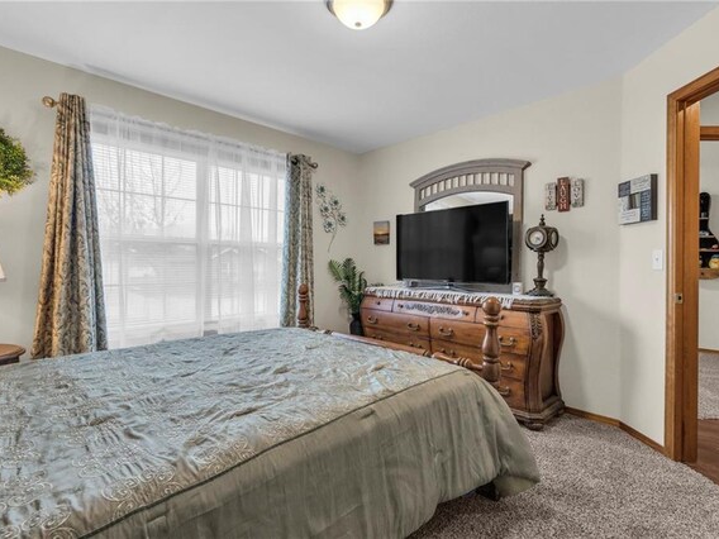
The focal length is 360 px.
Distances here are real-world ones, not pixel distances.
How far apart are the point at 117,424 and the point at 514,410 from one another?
8.40 ft

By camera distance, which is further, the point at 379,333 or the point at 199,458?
the point at 379,333

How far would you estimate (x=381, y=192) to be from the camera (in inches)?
173

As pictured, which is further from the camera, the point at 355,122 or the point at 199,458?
the point at 355,122

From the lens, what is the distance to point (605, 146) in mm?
2795

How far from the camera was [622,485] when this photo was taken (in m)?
1.96

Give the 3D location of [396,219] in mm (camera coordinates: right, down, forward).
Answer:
(414, -557, 4038)

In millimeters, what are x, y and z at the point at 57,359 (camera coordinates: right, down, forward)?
(-1499, 449, 1788)

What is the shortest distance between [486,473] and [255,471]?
1.07m

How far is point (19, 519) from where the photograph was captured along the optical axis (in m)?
0.68

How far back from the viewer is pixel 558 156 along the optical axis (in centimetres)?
302

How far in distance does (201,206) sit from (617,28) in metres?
3.22

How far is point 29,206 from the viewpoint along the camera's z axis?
242cm

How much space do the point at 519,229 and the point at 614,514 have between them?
2.13 metres

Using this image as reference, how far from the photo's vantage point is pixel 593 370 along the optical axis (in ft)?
9.36

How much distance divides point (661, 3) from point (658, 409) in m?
2.39

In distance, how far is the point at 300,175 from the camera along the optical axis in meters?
3.83

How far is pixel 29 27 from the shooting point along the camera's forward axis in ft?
7.03

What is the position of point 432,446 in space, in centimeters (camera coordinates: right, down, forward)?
(28, 68, 139)

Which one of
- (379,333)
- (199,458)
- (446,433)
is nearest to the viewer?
(199,458)

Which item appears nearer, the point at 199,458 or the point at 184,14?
the point at 199,458

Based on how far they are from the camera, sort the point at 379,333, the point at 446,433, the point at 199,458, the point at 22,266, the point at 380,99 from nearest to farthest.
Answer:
the point at 199,458, the point at 446,433, the point at 22,266, the point at 380,99, the point at 379,333

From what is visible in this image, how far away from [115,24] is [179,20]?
15.3 inches
